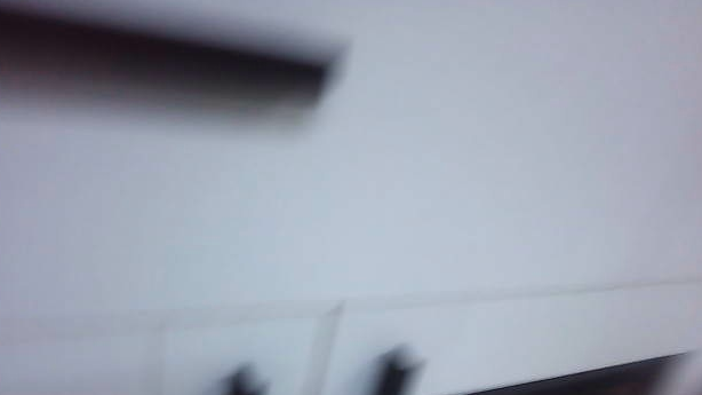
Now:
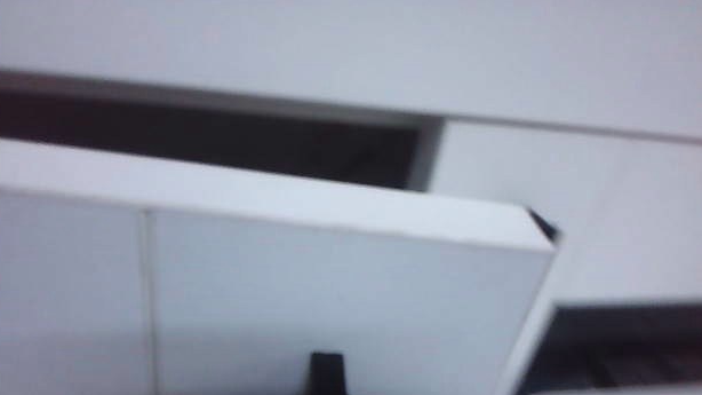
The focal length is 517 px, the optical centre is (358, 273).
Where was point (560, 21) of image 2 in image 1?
[416, 276]
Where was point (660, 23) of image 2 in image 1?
[479, 266]
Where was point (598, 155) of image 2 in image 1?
[450, 336]
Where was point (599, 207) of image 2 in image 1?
[455, 363]
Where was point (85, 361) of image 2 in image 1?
out of view
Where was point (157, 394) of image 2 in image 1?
out of view
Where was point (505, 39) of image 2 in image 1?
[382, 291]
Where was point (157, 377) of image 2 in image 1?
out of view
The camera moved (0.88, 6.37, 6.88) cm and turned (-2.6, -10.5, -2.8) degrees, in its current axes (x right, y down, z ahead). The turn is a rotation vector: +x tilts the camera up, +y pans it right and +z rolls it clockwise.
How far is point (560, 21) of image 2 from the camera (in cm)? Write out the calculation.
In image 1: (416, 276)
Lens distortion: small
With the camera's turn undone = (416, 276) rotated by (2.6, 10.5, 2.8) degrees = (515, 257)
Disparity in y = 257 - 21 = 236 px
Pixels from centre = 257 - 273 = -16 px
Depth = (focal length * move down - pixels from centre * move ahead) / disparity = (517 * 6.37 - (-16) * 6.88) / 236 = (3293.29 - (-110.08)) / 236 = 3403.37 / 236 = 14.4 cm
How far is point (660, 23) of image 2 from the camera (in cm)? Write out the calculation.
In image 1: (479, 266)
Lens distortion: small
With the camera's turn undone = (479, 266) rotated by (2.6, 10.5, 2.8) degrees = (586, 250)
Disparity in y = 250 - 23 = 227 px
Pixels from centre = 250 - 273 = -23 px
Depth = (focal length * move down - pixels from centre * move ahead) / disparity = (517 * 6.37 - (-23) * 6.88) / 227 = (3293.29 - (-158.24)) / 227 = 3451.53 / 227 = 15.2 cm
